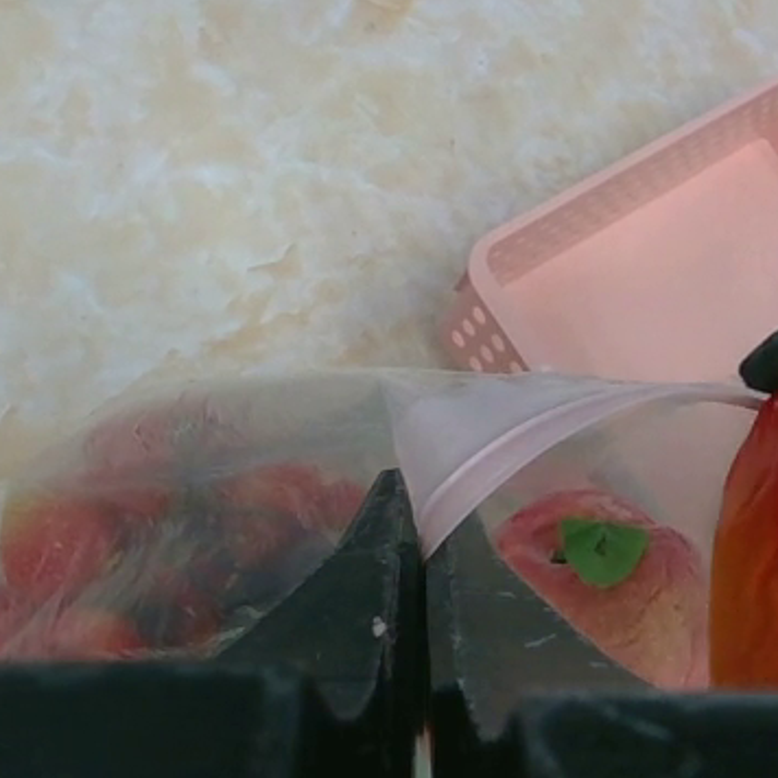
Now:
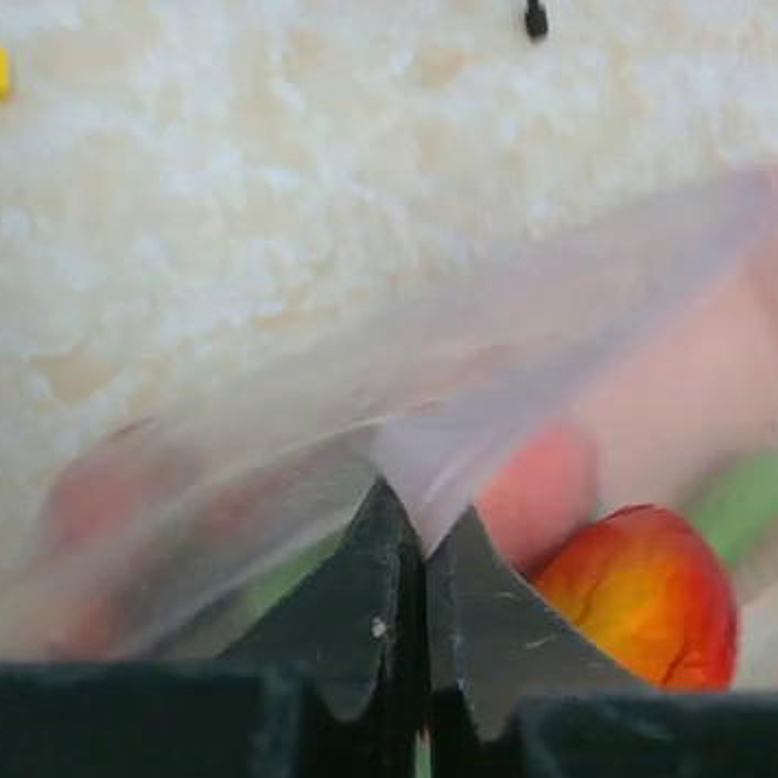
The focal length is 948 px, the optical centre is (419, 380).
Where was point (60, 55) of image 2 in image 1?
out of view
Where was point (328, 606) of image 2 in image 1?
on the gripper
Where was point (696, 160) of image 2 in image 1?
[709, 53]
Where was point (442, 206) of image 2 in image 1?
[412, 168]
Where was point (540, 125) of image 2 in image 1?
[516, 50]
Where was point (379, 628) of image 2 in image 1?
on the gripper
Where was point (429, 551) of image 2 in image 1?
on the gripper
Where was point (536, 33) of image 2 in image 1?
out of view
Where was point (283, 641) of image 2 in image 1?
on the gripper
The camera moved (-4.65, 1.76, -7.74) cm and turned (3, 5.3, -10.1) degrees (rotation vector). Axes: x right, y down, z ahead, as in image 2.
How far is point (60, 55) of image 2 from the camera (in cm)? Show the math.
Same point in image 1: out of view, so can't triangulate
Depth: about 49.9 cm
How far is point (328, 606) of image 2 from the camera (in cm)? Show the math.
Same point in image 1: it moves with the camera, so can't triangulate
Depth: about 9.3 cm
